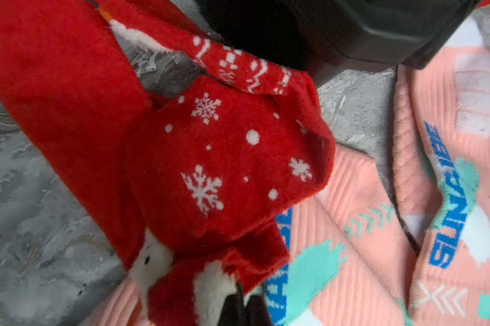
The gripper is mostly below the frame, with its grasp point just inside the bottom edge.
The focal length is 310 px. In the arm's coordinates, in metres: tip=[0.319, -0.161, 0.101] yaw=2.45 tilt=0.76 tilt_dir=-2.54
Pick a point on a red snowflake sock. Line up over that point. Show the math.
Red snowflake sock: pixel (190, 170)
Where the gripper would land: (209, 271)
Gap right in the picture ≈ -0.015 m
Gap up in the picture ≈ 0.048 m
Picture right, in the arm's axes = (cos(yaw), sin(yaw)) = (cos(2.45), sin(2.45)) = (-0.770, 0.638)
Picture up, in the arm's axes = (-sin(yaw), cos(yaw)) = (-0.638, -0.770)
Move = gap right × picture right + gap up × picture up = -0.015 × (-0.770, 0.638) + 0.048 × (-0.638, -0.770) = (-0.019, -0.047) m
Goal = tip + move = (0.319, -0.161) + (-0.019, -0.047) = (0.300, -0.208) m
Distance to move = √((-0.019)² + (-0.047)²) = 0.051 m
Already lined up (within 0.02 m)? 0.051 ≥ 0.02, so no
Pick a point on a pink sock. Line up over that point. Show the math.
Pink sock: pixel (464, 277)
Where the gripper would land: (209, 271)
Gap right in the picture ≈ 0.158 m
Gap up in the picture ≈ -0.006 m
Picture right, in the arm's axes = (cos(yaw), sin(yaw)) = (cos(2.45), sin(2.45)) = (-0.770, 0.638)
Picture up, in the arm's axes = (-sin(yaw), cos(yaw)) = (-0.638, -0.770)
Move = gap right × picture right + gap up × picture up = 0.158 × (-0.770, 0.638) + (-0.006) × (-0.638, -0.770) = (-0.118, 0.105) m
Goal = tip + move = (0.319, -0.161) + (-0.118, 0.105) = (0.201, -0.056) m
Distance to move = √((-0.118)² + 0.105²) = 0.158 m
Already lined up (within 0.02 m)? 0.158 ≥ 0.02, so no
